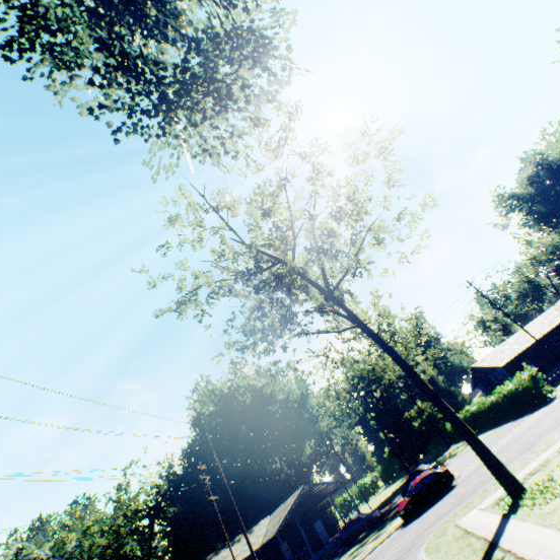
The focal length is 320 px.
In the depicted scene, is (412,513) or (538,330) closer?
(412,513)

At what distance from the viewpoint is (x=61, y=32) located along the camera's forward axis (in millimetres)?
15018

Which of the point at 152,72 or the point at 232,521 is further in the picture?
the point at 232,521

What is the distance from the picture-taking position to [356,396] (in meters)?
52.3

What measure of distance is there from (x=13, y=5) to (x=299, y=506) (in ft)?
145

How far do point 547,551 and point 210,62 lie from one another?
2008cm

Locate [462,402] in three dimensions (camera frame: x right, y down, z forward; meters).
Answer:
(38.58, 25.77, 68.19)

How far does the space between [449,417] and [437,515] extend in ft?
28.1

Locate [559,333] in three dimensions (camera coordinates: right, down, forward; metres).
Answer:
(34.67, 6.56, 39.54)

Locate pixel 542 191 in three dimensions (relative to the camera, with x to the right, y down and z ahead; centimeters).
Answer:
(6203, -2104, 7493)

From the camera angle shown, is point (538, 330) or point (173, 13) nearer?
point (173, 13)

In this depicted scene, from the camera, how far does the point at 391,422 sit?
58.5 meters

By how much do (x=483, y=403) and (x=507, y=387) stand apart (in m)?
7.82

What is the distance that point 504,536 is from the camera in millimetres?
10287

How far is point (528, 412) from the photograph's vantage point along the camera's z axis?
30688 millimetres

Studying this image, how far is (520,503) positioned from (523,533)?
2.75 meters

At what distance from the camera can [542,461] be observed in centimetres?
1439

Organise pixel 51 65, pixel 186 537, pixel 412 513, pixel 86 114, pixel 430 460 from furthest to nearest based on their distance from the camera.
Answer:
1. pixel 186 537
2. pixel 430 460
3. pixel 412 513
4. pixel 86 114
5. pixel 51 65

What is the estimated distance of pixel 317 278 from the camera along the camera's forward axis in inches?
736

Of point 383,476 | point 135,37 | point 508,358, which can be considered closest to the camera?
point 135,37

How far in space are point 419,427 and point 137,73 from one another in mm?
62192

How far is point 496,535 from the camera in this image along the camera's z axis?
10.8 metres

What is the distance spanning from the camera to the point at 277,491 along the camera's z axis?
49.9 metres
